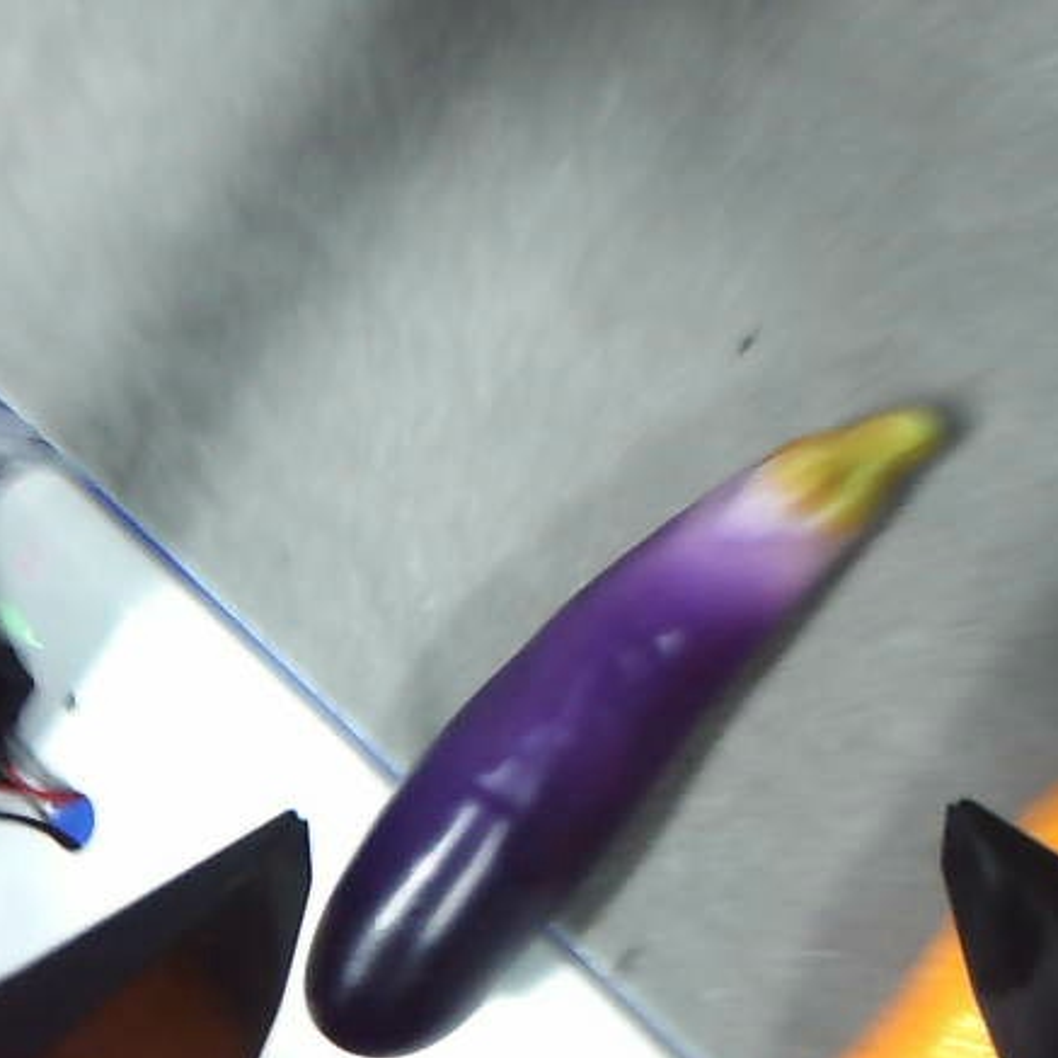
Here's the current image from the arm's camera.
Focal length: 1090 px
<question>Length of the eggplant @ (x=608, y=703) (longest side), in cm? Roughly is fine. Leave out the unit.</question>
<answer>17</answer>
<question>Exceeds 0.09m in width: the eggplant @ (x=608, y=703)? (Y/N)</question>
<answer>N.</answer>
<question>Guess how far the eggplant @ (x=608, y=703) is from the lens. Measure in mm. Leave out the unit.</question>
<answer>238</answer>
